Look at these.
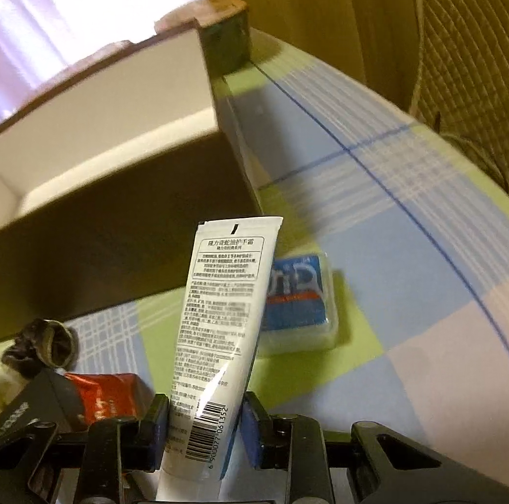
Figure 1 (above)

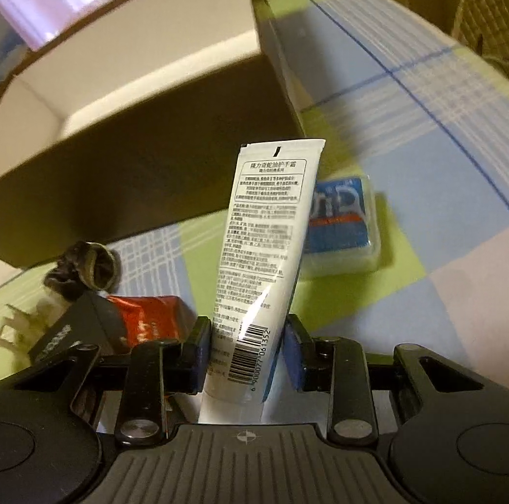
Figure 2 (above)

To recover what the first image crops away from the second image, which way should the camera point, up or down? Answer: down
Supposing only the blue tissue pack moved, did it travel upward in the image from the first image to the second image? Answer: yes
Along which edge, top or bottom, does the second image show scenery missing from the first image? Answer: bottom
